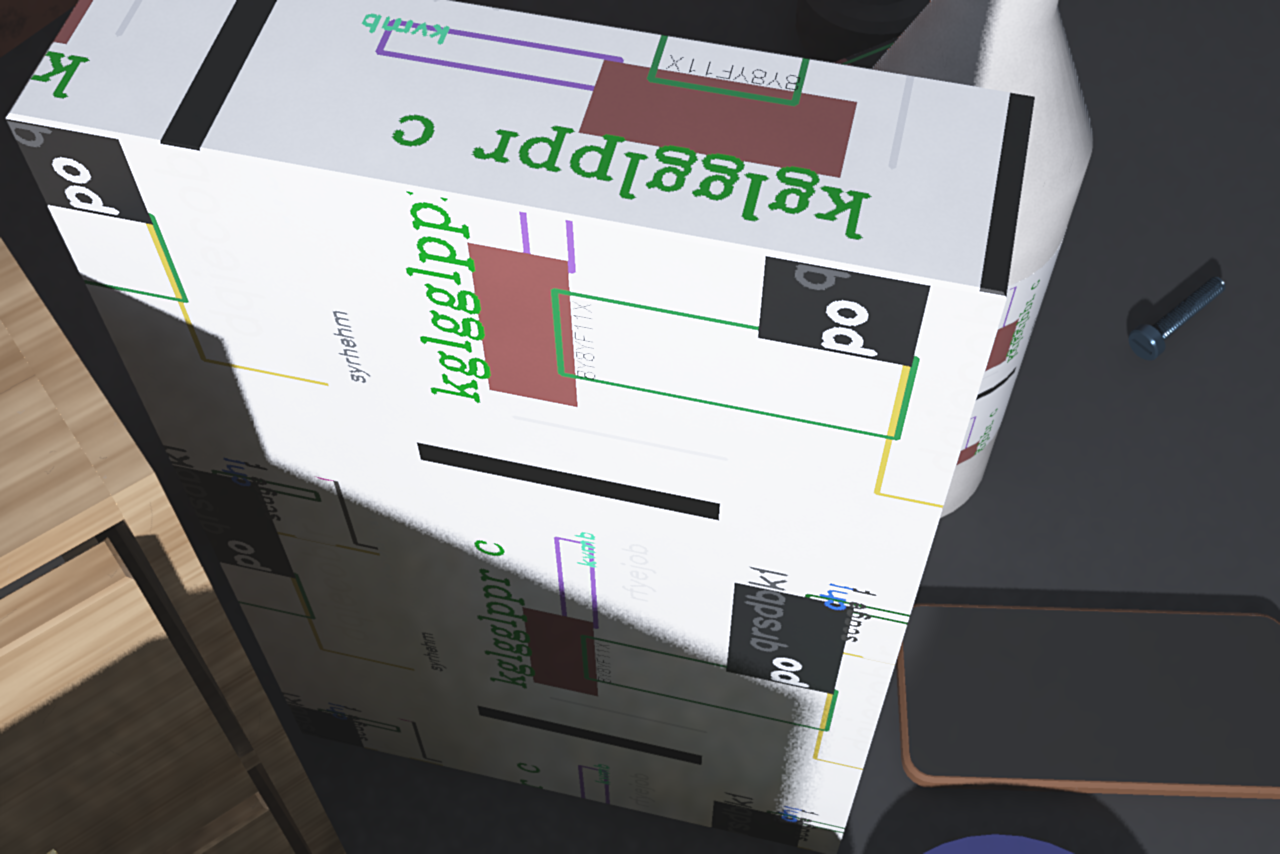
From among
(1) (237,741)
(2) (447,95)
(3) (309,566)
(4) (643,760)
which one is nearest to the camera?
(2) (447,95)

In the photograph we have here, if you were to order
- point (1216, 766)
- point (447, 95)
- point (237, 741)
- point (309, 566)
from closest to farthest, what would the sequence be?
1. point (447, 95)
2. point (237, 741)
3. point (309, 566)
4. point (1216, 766)

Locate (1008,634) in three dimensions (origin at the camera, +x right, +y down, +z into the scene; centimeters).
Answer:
(13.8, 7.8, 59.7)

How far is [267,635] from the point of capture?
1.684 ft

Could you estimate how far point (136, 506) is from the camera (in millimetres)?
324

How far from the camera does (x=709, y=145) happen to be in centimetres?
31.1

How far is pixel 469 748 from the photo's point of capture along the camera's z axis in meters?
0.56

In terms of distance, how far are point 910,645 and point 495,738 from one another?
16.1 centimetres

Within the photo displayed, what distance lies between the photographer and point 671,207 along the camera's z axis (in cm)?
30.2

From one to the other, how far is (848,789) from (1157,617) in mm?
166

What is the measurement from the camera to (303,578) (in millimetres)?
469

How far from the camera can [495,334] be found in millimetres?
339

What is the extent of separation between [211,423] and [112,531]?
86 mm

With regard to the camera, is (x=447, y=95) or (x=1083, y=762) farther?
(x=1083, y=762)

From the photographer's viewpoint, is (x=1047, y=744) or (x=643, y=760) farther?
(x=1047, y=744)

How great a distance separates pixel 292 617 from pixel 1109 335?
0.38 m

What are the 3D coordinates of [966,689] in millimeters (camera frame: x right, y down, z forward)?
(120, 97, 585)

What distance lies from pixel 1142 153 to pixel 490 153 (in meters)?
0.51

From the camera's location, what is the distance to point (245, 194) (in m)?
0.32

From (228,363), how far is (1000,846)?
31.4 centimetres

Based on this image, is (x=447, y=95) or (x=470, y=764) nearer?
(x=447, y=95)

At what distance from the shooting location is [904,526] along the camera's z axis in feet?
1.20

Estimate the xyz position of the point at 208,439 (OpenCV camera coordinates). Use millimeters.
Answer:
(-111, 3, 410)
